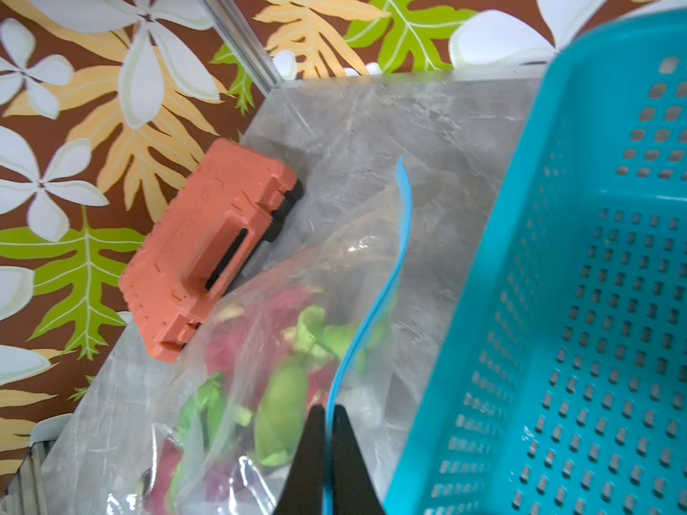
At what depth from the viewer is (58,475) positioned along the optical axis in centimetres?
39.2

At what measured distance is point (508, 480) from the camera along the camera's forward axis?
19.3 centimetres

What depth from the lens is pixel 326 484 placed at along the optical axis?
0.069 m

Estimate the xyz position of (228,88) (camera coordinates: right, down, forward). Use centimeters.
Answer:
(-22.0, -29.9, 53.3)

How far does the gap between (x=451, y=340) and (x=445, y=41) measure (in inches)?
14.38

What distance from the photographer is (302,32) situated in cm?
45.4

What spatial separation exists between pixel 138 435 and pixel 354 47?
0.583m

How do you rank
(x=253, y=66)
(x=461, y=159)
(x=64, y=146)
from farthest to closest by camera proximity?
1. (x=253, y=66)
2. (x=64, y=146)
3. (x=461, y=159)

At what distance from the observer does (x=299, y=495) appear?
0.060m

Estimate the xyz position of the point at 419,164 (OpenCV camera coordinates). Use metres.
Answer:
(0.083, -0.096, 0.325)

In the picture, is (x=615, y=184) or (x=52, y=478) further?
(x=52, y=478)

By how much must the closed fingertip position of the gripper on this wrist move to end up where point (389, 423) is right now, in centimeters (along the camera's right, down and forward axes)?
(4.2, 7.6, 14.4)

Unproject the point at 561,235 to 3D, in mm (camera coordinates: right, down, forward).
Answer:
(153, -14, 214)

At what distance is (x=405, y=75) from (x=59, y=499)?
2.382 ft

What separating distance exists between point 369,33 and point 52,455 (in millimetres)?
752

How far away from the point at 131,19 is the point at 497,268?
0.559 metres

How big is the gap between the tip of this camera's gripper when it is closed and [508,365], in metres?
0.136

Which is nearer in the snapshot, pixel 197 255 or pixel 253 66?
pixel 197 255

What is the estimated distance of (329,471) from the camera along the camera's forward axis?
0.072m

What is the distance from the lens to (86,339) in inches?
18.26

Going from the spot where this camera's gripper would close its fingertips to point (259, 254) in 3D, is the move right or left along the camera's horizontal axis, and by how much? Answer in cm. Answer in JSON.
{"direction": "left", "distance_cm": 10.8}

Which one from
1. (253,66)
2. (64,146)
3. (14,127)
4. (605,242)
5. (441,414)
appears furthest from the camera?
(253,66)

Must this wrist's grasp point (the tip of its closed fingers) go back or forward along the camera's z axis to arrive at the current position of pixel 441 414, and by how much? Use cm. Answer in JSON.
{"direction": "forward", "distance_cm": 4.0}

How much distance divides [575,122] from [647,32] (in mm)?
45

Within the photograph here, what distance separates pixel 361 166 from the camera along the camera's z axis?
36.3 cm

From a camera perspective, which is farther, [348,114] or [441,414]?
[348,114]

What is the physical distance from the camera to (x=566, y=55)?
17.6cm
